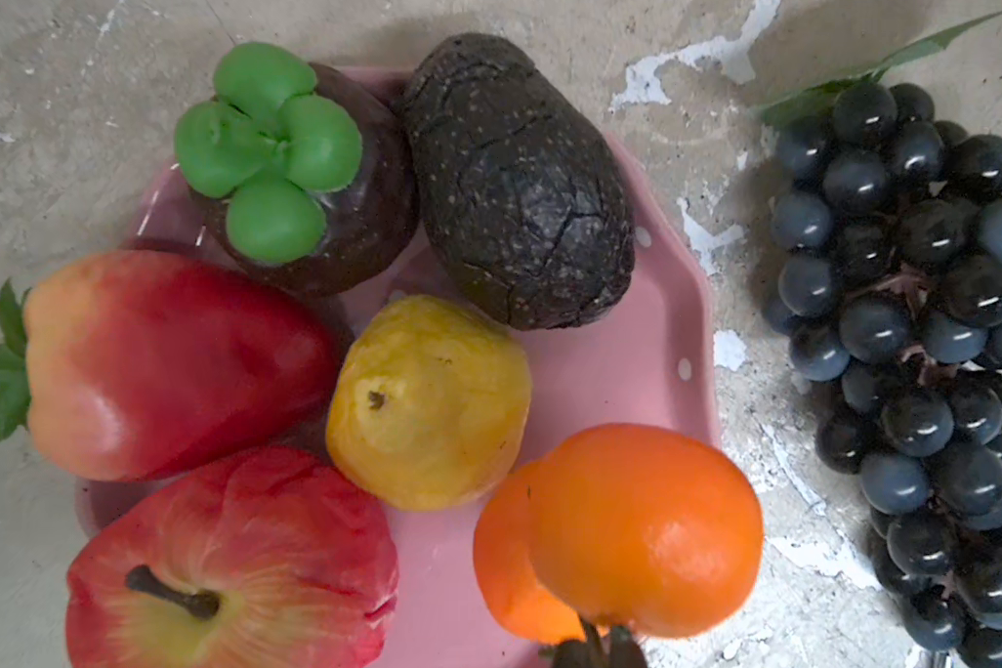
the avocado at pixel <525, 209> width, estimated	0.051 metres
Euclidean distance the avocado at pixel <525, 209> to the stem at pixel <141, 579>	0.112 metres
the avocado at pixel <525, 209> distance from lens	0.160 metres
